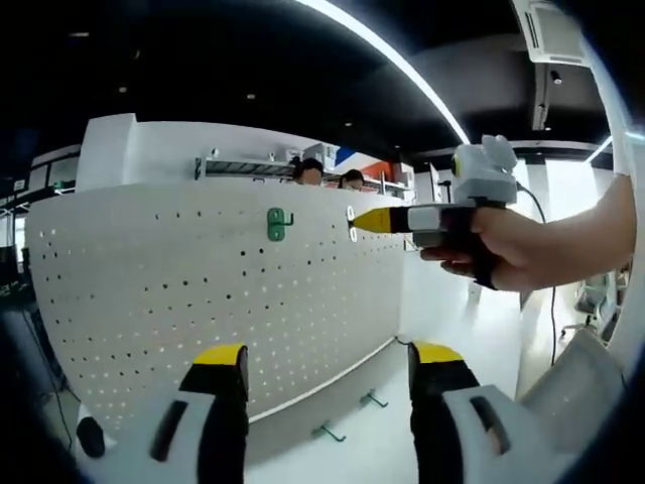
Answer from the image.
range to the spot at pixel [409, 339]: 0.509 meters.
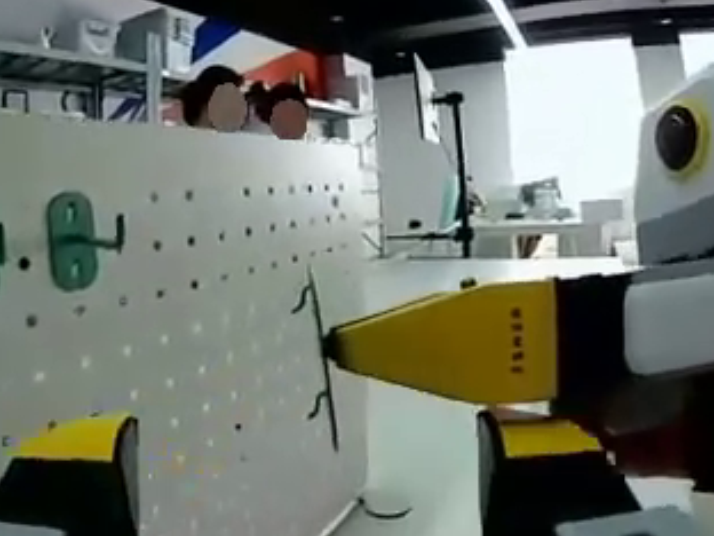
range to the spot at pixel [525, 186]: 3.819 meters.
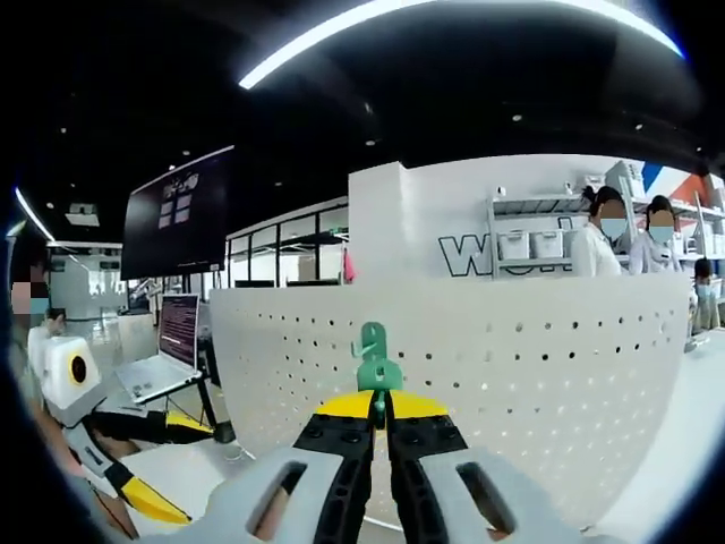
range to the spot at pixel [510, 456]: 0.159 meters.
